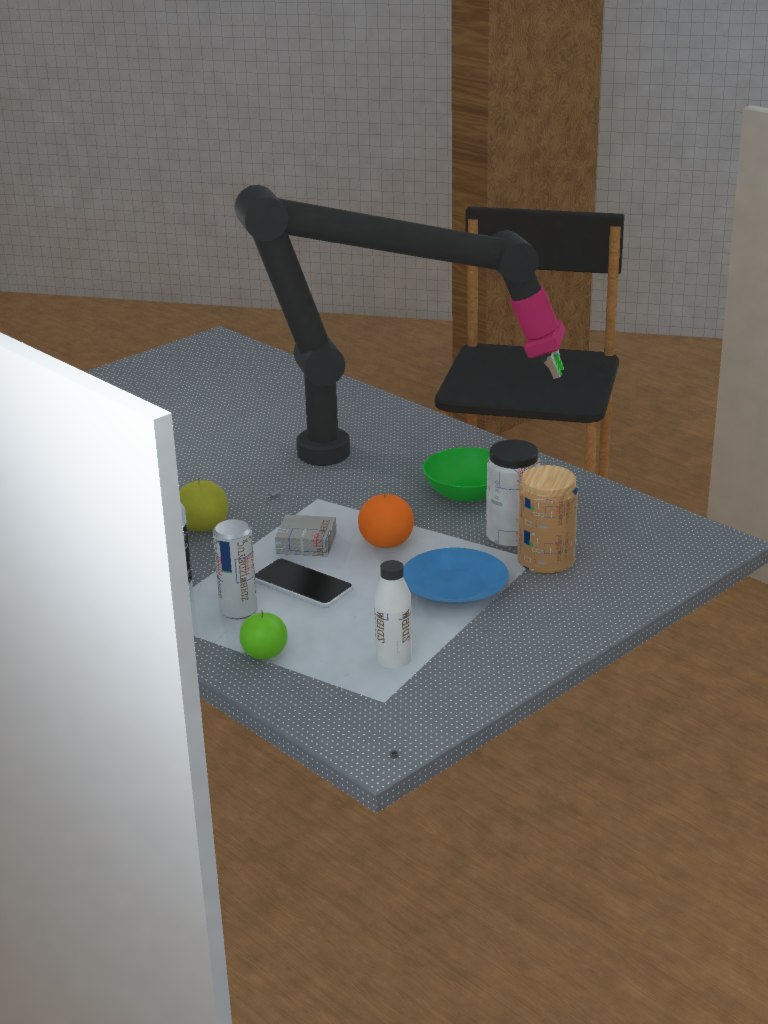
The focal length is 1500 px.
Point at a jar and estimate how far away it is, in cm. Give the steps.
Location: (506, 488)
Opposite edges: (491, 540), (519, 440)
Apparent size = sqrt((519 - 491)^2 + (540 - 440)^2) = 104 px
Physical size: about 15.5 cm
Depth = focal length * physical size / apparent size = 1500 * 15.5 / 104 = 223.6 cm
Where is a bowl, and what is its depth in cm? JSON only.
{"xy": [458, 473], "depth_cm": 244.8}
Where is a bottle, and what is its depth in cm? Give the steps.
Location: (393, 617)
Opposite edges: (375, 614), (410, 613)
Apparent size = sqrt((410 - 375)^2 + (614 - 613)^2) = 35 px
Physical size: about 4.5 cm
Depth = focal length * physical size / apparent size = 1500 * 4.5 / 35 = 192.9 cm
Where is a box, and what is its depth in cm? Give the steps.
Location: (306, 535)
Opposite edges: (277, 533), (334, 537)
Apparent size = sqrt((334 - 277)^2 + (537 - 533)^2) = 57 px
Physical size: about 8.5 cm
Depth = focal length * physical size / apparent size = 1500 * 8.5 / 57 = 223.7 cm
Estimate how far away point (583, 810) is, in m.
3.121
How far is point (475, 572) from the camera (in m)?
2.181
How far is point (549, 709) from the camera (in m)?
3.438
